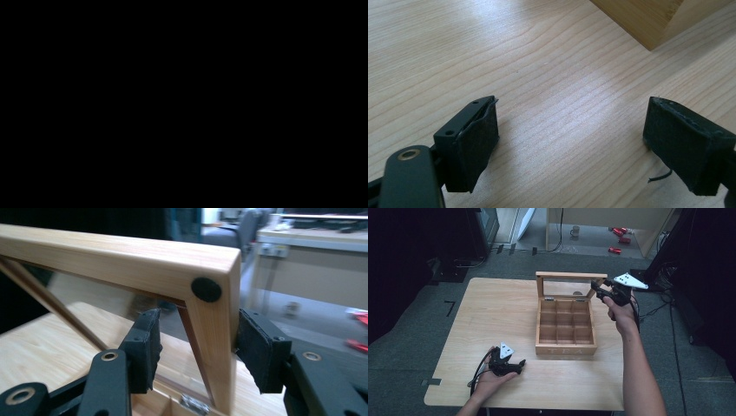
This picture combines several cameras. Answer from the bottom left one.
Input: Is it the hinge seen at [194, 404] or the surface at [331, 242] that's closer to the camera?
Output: The hinge seen at [194, 404].
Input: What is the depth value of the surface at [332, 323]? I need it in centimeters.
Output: 155.5 centimetres.
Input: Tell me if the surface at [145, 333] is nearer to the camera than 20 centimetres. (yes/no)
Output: Yes.
